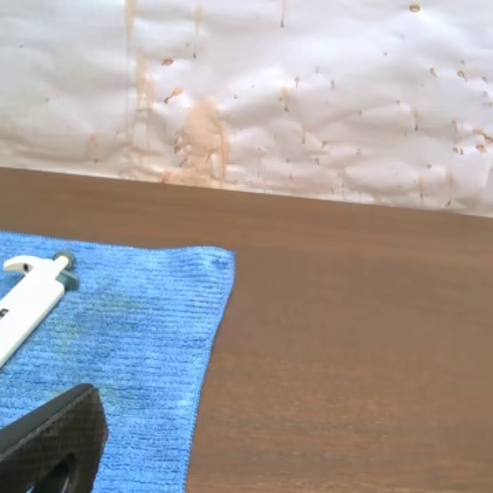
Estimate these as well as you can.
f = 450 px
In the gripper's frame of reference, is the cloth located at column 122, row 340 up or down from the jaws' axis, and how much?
down 5.6in
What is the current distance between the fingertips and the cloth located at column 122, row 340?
11.0in
